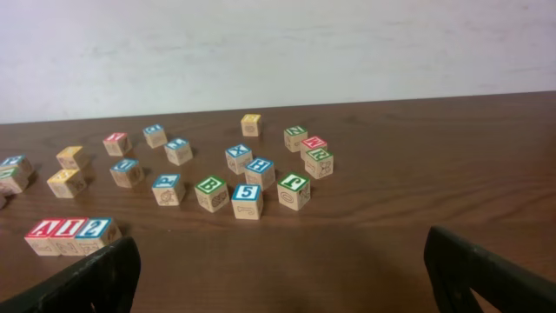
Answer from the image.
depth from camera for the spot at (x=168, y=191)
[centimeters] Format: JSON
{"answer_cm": 36.0}
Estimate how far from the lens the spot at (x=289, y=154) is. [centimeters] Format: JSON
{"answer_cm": 45.2}
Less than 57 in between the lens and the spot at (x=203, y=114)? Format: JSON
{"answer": true}
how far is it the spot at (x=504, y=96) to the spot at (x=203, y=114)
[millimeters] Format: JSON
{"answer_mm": 623}
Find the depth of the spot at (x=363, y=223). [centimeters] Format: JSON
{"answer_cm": 31.9}
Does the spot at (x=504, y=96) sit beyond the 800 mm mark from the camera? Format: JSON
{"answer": false}
